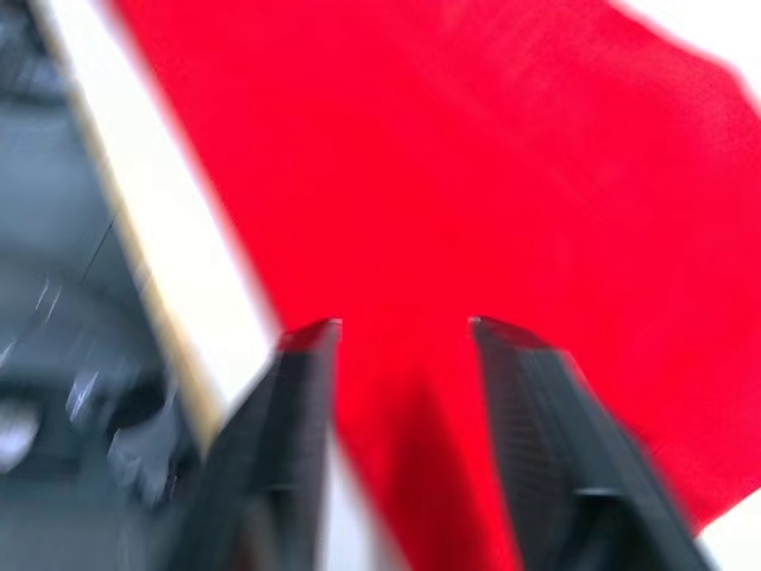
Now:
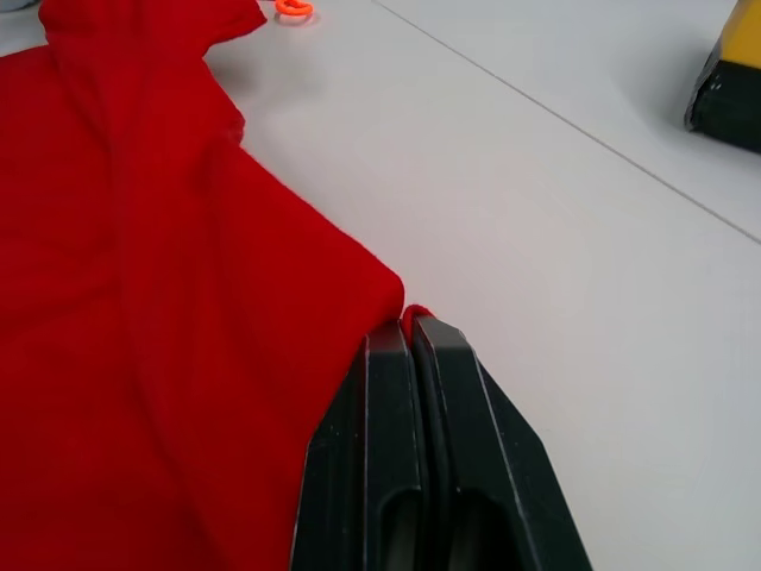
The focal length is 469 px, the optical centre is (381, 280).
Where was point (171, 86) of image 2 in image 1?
out of view
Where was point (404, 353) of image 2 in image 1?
on the gripper
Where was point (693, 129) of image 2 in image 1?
out of view
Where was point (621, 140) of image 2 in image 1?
out of view
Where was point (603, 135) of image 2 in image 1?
out of view
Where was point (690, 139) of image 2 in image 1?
out of view
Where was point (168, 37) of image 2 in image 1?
out of view
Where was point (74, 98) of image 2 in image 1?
out of view
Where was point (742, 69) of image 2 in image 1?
out of view
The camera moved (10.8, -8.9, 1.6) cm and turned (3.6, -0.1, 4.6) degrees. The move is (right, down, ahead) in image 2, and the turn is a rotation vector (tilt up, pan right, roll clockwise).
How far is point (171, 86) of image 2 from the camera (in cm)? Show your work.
Same point in image 1: out of view, so can't triangulate
Depth by eye ≈ 22.7 cm
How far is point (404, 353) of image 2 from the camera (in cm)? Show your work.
Same point in image 1: it moves with the camera, so can't triangulate
Depth by eye ≈ 7.4 cm
